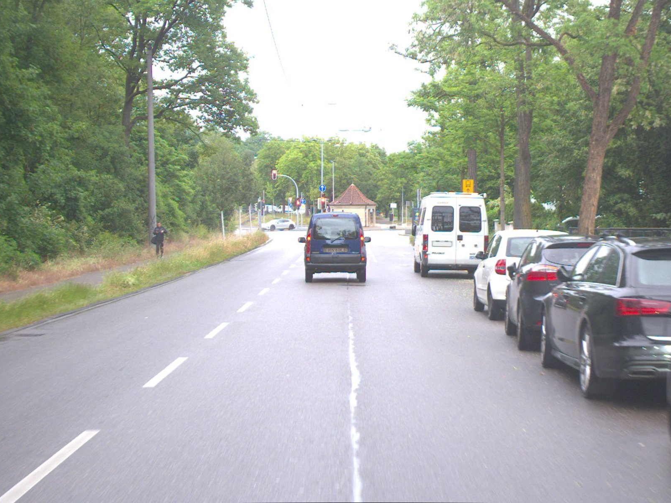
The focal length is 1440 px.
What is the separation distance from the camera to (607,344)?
39.8ft

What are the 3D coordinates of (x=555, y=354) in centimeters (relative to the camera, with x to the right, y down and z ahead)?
(238, 111, 1554)

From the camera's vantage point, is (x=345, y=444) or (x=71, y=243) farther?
(x=71, y=243)

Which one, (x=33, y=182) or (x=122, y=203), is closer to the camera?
(x=33, y=182)

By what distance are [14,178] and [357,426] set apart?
152 ft

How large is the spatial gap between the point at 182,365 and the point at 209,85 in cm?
6319

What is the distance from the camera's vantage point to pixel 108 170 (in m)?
63.5

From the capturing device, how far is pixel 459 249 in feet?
137

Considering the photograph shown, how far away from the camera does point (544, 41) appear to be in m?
38.7

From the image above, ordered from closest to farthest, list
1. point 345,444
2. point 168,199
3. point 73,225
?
point 345,444
point 73,225
point 168,199

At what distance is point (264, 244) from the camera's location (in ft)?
258

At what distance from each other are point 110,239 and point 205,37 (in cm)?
1715

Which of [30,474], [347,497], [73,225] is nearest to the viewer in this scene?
[347,497]

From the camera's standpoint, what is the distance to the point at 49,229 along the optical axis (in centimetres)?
5194

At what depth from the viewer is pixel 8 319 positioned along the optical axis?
22.7 meters

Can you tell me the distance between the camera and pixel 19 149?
150 ft

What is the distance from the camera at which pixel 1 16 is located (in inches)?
1738

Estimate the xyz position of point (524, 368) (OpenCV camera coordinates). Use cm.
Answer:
(204, 125, 1544)

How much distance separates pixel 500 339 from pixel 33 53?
37.7m

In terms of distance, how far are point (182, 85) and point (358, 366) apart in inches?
2506

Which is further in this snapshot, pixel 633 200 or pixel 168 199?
pixel 168 199

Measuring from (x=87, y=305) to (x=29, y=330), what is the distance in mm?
6370

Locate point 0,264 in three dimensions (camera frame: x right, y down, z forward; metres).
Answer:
(-8.66, 0.34, 37.32)
